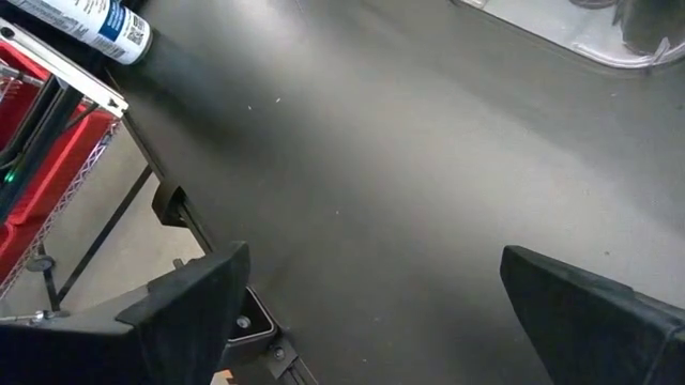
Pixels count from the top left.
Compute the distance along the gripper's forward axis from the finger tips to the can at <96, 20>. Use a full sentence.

Along the gripper's pointing direction, the can at <96, 20> lies ahead of the fingertips by 12.0 inches.

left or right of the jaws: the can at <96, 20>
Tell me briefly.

The can at <96, 20> lies to the gripper's left.

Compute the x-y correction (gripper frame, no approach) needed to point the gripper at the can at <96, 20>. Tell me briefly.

Move 10.6 inches left and 3.9 inches up.

